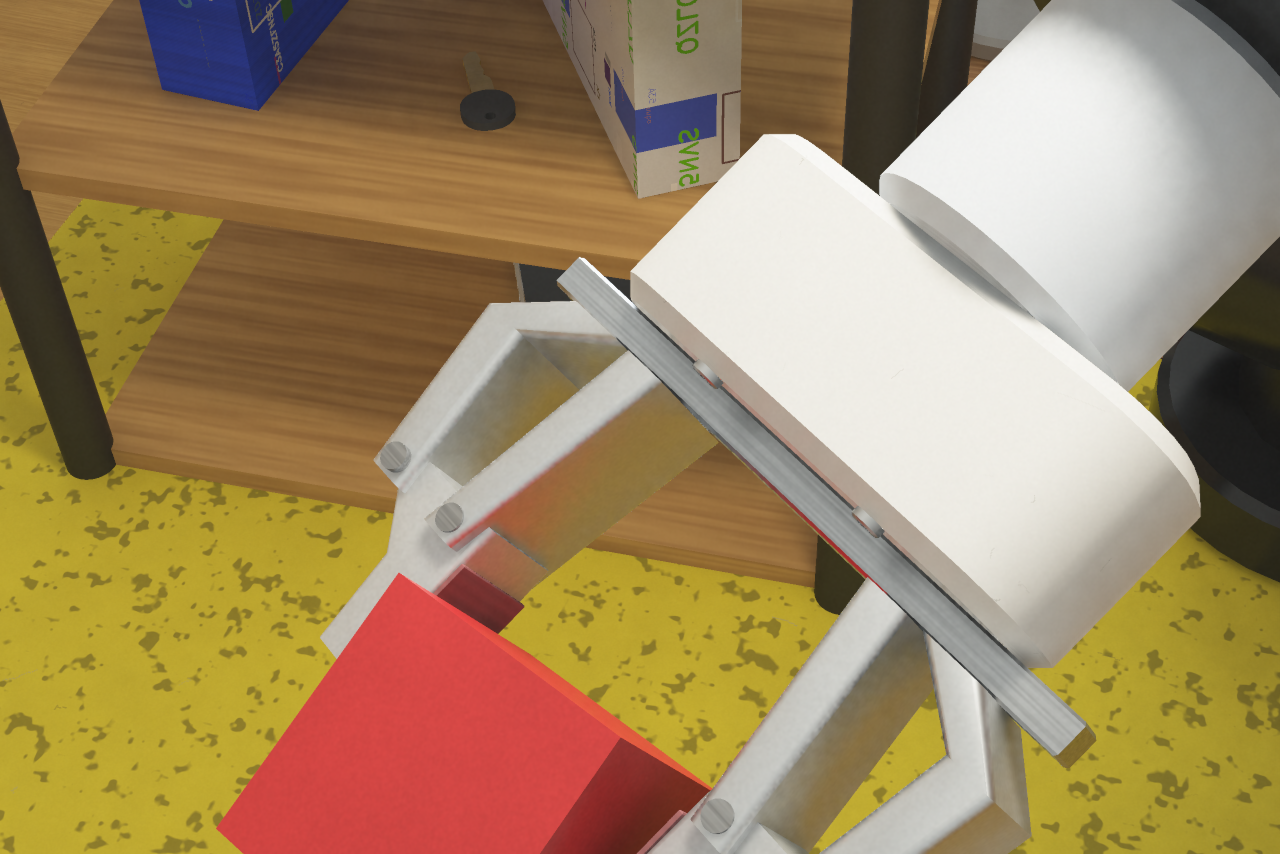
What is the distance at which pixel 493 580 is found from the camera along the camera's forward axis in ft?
0.940

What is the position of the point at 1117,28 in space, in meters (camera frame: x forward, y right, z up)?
(0.255, 0.064, 0.053)

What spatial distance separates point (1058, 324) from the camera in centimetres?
25.3

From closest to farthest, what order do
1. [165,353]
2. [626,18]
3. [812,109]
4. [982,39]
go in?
1. [626,18]
2. [812,109]
3. [165,353]
4. [982,39]

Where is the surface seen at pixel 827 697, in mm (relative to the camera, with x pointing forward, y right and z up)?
(246, 24, -35)

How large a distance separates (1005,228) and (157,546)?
542 mm

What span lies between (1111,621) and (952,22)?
25.6cm

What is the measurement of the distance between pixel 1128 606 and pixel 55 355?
1.342 feet

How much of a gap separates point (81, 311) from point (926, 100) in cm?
37.7

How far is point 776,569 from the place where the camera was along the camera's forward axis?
0.709 meters

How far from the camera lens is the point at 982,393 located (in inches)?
9.82

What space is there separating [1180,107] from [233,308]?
61.3 cm

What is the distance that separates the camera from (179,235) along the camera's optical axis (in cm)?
86.0

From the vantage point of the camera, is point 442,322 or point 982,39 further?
point 982,39

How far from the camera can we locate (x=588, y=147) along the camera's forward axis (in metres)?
0.653

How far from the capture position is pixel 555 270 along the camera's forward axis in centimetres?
81.1

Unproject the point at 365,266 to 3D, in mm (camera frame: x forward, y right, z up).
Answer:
(828, -120, 70)

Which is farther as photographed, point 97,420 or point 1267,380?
point 97,420

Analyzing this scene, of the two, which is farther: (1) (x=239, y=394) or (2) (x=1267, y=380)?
(1) (x=239, y=394)

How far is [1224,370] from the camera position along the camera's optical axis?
735 mm

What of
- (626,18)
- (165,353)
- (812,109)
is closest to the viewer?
(626,18)

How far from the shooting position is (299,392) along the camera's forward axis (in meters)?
0.776

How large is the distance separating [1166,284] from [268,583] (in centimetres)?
51.7
